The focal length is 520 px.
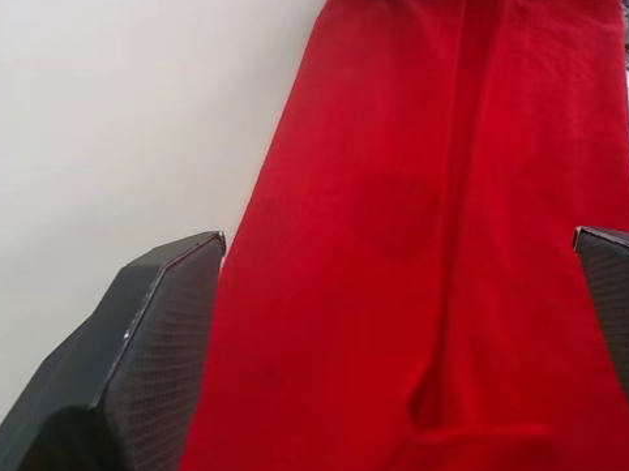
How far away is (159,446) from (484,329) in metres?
0.13

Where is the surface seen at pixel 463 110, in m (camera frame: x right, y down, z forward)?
(0.071, -0.059, 0.237)

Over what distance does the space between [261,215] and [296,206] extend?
1.5cm

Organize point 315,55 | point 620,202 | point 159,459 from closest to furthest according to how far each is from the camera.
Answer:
point 159,459, point 620,202, point 315,55

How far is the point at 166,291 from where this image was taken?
2.86 inches

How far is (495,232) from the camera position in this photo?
0.660ft

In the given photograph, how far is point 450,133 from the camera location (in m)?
0.23

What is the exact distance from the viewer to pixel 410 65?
0.25m

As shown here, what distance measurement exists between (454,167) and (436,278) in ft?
0.18

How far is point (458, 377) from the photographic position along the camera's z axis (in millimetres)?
169

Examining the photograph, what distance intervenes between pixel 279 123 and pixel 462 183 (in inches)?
3.53

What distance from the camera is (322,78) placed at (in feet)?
0.83

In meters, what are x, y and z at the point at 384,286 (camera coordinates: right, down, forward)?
(0.027, 0.019, 0.195)

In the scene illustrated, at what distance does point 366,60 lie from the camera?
0.25m

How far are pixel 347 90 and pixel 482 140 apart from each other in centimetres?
6.9

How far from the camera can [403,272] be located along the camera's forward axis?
0.20 metres

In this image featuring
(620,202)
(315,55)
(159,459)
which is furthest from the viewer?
(315,55)

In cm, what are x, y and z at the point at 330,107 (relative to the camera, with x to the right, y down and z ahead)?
(0.8, -6.1, 24.2)

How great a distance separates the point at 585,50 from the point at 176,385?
0.27m

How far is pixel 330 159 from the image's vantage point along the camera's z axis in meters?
0.23

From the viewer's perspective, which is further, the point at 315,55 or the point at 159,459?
the point at 315,55

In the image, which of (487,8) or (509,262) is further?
(487,8)
